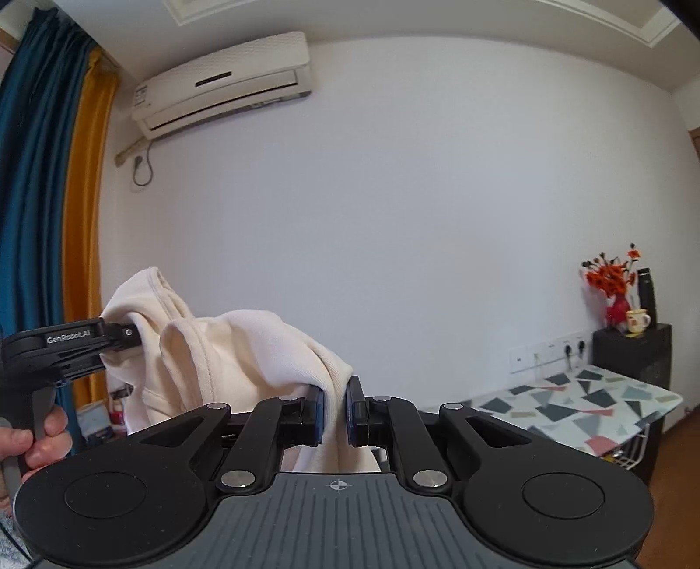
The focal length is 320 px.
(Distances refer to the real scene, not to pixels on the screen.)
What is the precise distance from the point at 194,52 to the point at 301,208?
3.265ft

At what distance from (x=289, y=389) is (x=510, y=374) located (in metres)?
1.317

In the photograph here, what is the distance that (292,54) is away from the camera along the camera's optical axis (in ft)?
3.620

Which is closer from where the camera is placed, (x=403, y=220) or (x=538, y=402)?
(x=538, y=402)

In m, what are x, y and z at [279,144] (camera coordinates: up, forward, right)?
(0.693, 1.288, -0.233)

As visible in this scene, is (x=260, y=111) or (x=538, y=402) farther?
(x=260, y=111)

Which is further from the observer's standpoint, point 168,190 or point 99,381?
point 168,190

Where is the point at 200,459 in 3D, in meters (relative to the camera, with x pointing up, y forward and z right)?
(-0.035, 0.064, -0.030)

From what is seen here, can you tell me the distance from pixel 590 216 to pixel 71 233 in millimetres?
2322

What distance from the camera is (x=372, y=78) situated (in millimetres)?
1262

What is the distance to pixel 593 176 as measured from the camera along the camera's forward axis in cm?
119.3

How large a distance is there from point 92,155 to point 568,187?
220.6 centimetres

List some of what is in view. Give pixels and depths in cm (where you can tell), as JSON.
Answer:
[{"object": "cream ribbed-knit garment", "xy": [244, 363], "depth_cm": 14.0}, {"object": "mug", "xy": [636, 321]}, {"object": "plain white wall", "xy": [393, 197], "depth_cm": 125.0}, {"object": "cream air conditioner", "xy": [223, 82], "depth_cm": 110.9}, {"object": "black cabinet carrying red flowers", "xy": [633, 354]}]

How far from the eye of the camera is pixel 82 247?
102.1 cm

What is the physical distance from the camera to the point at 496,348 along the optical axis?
1.196 m

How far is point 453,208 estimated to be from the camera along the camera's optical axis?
1.231 m

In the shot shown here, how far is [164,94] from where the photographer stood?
44.00 inches

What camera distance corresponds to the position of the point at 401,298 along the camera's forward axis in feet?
4.037
